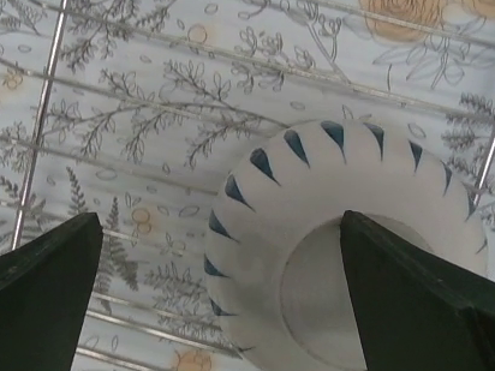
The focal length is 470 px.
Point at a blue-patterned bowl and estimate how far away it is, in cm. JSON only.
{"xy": [278, 292], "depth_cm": 16.3}
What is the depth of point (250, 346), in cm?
17.1
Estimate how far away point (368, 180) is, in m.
0.159
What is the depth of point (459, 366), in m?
0.074
